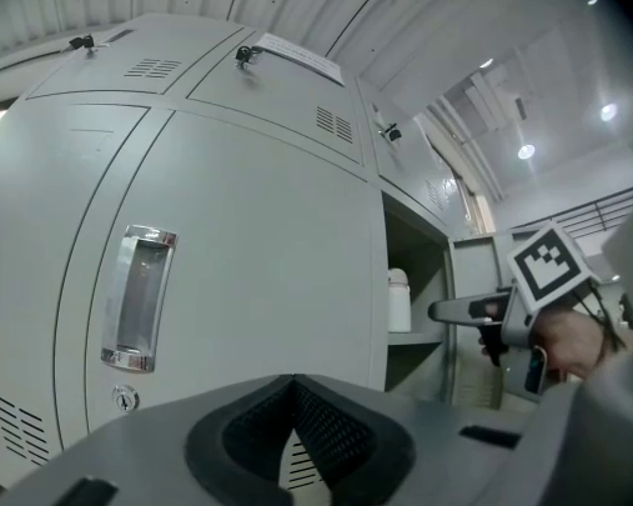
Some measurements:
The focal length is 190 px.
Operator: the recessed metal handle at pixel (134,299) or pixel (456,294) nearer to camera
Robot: recessed metal handle at pixel (134,299)
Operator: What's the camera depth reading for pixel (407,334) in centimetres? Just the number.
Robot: 32.7
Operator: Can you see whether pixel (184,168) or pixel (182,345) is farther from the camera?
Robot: pixel (184,168)
